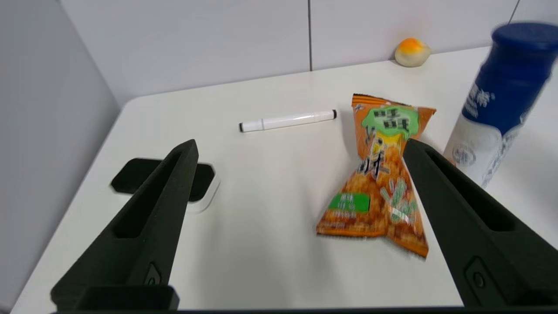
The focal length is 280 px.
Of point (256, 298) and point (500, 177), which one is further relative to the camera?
point (500, 177)

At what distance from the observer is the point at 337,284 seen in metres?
0.256

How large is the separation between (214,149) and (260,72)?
231 millimetres

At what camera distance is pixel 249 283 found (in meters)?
0.265

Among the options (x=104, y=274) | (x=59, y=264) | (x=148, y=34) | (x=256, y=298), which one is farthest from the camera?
(x=148, y=34)

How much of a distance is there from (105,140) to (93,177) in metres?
0.092

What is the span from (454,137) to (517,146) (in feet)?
0.517

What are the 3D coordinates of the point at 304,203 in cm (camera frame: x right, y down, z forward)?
(2.4, 5.0, 32.9)

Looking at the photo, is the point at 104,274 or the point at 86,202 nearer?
the point at 104,274

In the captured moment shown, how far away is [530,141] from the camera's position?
0.366m

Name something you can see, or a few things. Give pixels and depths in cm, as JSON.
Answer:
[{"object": "cookie", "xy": [383, 175], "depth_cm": 26.9}]

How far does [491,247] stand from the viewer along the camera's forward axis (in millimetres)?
71

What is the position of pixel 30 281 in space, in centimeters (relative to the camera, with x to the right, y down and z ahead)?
(-26.4, 12.6, 29.1)

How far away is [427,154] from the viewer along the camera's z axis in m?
0.110

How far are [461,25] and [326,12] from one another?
279mm

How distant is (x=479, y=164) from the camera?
0.885 ft

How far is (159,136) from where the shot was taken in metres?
0.464

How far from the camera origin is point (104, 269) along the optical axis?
0.065m
